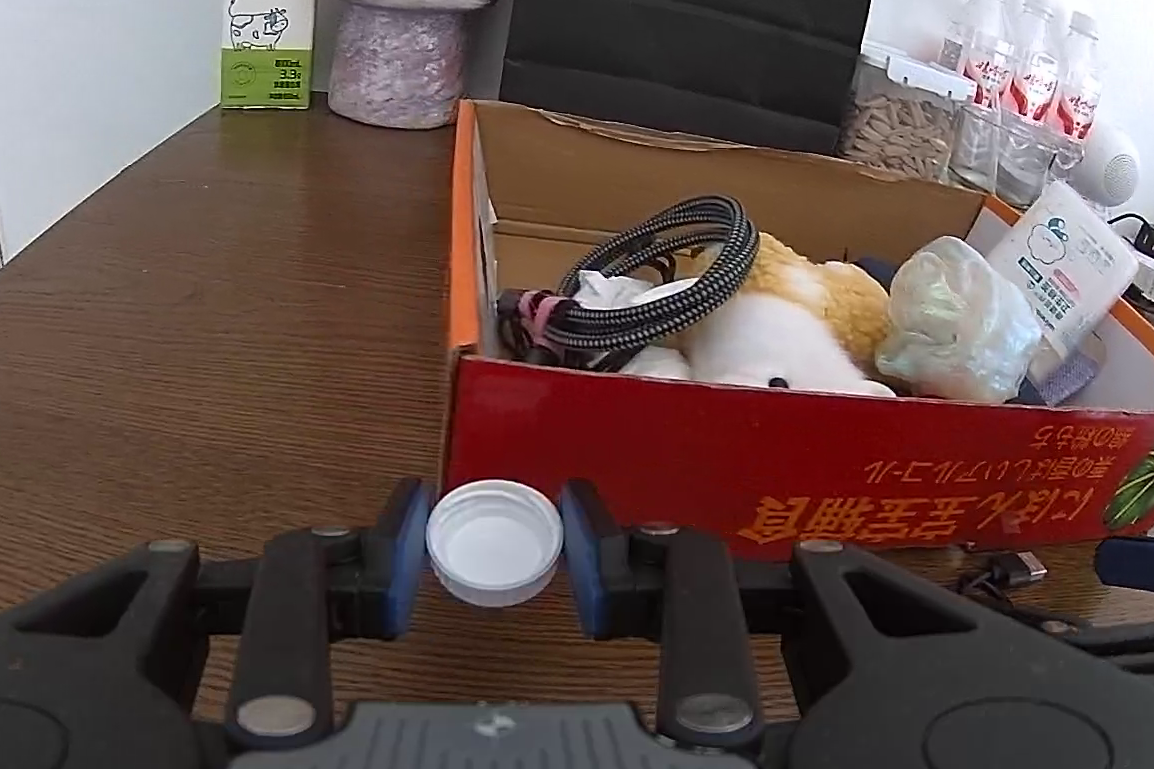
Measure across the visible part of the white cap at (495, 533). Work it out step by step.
Physical size ≈ 2.3 cm
Opposite edges: (495, 480), (495, 607)
Size in the image = 607 - 480 = 127 px
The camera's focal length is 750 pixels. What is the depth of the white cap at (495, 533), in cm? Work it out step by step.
Distance from the camera = focal length * physical size / size in the image = 750 * 2.3 / 127 = 13.6 cm
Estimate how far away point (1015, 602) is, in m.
0.203
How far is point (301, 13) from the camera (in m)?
0.521
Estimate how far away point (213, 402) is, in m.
0.253
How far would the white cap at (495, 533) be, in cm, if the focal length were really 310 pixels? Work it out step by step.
Distance from the camera = focal length * physical size / size in the image = 310 * 2.3 / 127 = 5.6 cm
